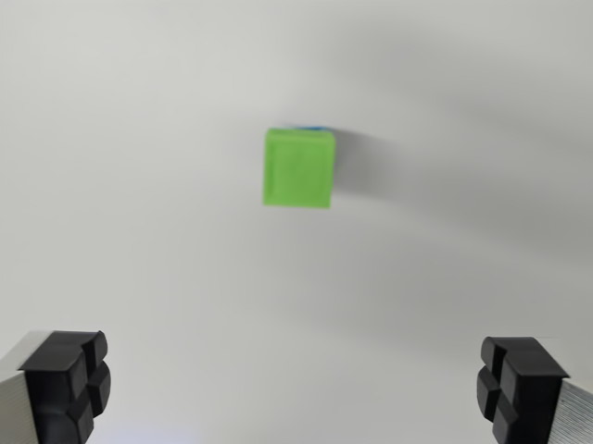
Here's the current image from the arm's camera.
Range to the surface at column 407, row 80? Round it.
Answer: About 0.44 m.
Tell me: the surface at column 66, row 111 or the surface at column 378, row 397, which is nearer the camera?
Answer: The surface at column 66, row 111.
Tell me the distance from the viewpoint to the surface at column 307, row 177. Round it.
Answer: About 0.36 m.
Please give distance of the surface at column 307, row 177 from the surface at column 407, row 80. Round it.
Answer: About 0.16 m.
